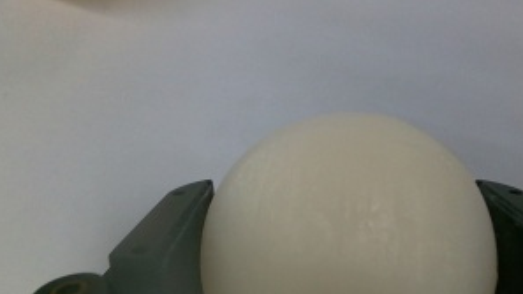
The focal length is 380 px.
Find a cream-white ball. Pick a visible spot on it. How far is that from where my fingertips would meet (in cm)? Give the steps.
Where the fingertips would meet: at (339, 203), depth ≈ 11.2 cm
Cream-white ball: at (349, 250), depth ≈ 7.0 cm
Forward = object depth - fingertip depth = 7.0 - 11.2 = -4.2 cm
Right of the fingertips ≈ -0.1 cm
Down from the fingertips ≈ 0.6 cm
Total distance = √(forward² + right² + down²) = √((-4.2)² + (-0.1)² + 0.6²) = 4.2 cm
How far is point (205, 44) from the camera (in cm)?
17.6
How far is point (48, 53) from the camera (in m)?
0.19
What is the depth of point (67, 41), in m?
0.19
